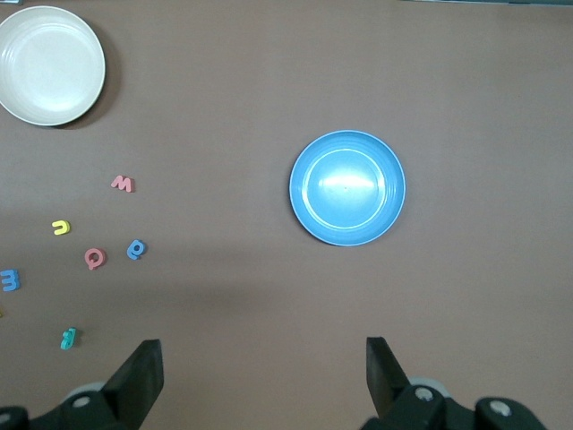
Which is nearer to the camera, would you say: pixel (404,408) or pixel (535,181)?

Pixel (404,408)

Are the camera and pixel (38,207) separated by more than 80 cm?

Nope

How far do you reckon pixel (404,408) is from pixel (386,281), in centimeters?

54.0 cm

